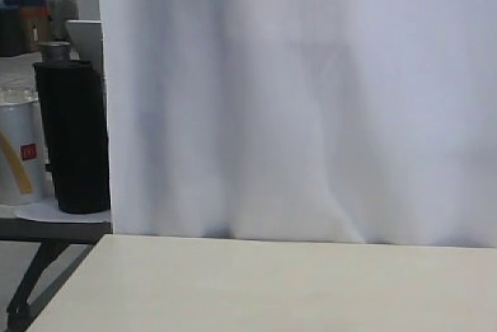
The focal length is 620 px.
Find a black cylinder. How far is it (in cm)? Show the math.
Pixel: (71, 96)
Endpoints: (65, 62), (87, 213)
Span in the image = √((87 − 65)² + (213 − 62)²) = 153 px
True span ≈ 18.0 cm
Distance = focal length × true span ÷ span in the image = 620 × 18.0 ÷ 153 = 72.9 cm
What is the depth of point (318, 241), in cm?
67.9
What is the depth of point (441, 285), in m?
0.606
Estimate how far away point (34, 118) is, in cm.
76.2
